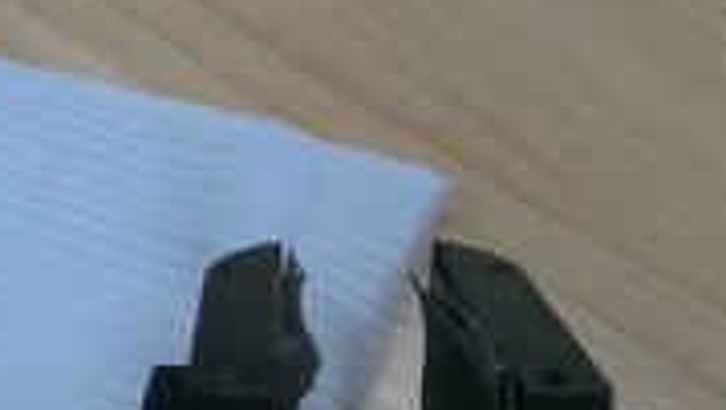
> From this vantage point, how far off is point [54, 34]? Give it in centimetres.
I'd estimate 17.1 centimetres.
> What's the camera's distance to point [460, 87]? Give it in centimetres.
Its depth is about 16.5 centimetres.
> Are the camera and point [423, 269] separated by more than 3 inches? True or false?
True.
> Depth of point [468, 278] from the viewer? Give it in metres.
0.095 metres or so.
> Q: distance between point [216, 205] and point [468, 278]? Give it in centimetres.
Around 6.6 centimetres.
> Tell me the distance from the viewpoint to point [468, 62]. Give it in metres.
Point [468, 62] sits about 0.168 metres away.
